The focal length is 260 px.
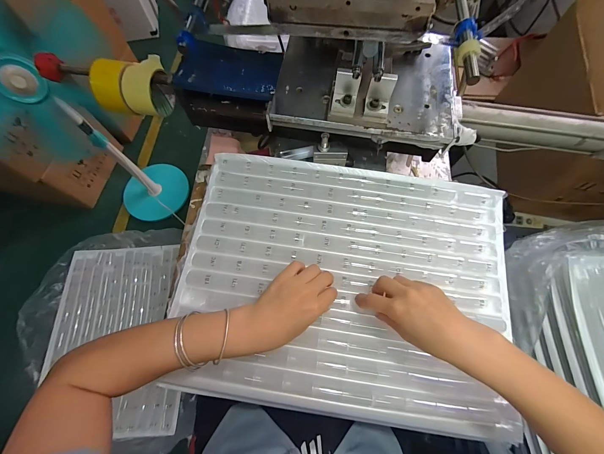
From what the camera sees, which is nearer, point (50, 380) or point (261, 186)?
point (50, 380)

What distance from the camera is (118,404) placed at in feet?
2.021

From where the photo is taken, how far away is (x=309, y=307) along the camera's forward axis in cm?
29.2

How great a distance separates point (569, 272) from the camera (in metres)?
0.448

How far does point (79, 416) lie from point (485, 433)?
0.439 meters

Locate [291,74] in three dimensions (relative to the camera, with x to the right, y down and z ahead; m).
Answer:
(-0.016, -0.226, 0.389)

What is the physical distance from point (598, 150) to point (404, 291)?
0.432 meters

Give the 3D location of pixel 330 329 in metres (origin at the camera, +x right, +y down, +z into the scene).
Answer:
(0.037, 0.136, 0.348)

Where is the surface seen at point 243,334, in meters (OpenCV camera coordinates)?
(-0.062, 0.113, 0.277)

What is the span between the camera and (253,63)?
1.387ft

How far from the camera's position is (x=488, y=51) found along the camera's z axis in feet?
3.337

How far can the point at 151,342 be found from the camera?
26.9cm

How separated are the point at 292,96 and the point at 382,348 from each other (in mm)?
364

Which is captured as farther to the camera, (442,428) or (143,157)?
(143,157)

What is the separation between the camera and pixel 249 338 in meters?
0.278

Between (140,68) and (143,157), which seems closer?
(140,68)

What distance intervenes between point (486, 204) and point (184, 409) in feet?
2.553

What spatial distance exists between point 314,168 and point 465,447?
0.862m

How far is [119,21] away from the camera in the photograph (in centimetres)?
141.0

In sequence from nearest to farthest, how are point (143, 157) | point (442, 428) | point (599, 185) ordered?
point (442, 428)
point (599, 185)
point (143, 157)

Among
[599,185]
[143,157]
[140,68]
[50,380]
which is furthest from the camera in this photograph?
[143,157]

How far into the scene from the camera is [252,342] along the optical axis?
279mm

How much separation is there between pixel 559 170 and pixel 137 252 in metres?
1.172
